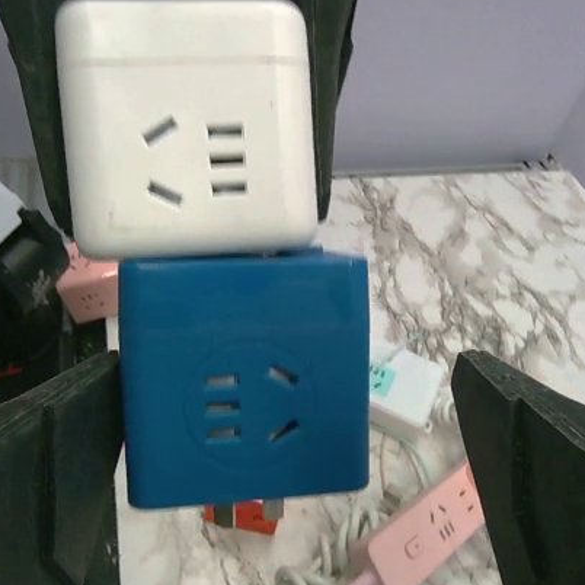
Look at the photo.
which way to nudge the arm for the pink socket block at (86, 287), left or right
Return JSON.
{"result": "left"}
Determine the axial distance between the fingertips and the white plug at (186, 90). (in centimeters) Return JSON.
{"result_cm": 3.4}
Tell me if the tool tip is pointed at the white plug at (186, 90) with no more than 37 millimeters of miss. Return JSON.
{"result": false}
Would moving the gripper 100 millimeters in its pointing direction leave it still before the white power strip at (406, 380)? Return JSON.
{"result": true}
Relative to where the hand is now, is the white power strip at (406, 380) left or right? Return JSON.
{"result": "right"}
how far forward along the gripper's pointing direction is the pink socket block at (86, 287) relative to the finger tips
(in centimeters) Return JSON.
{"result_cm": 27.3}
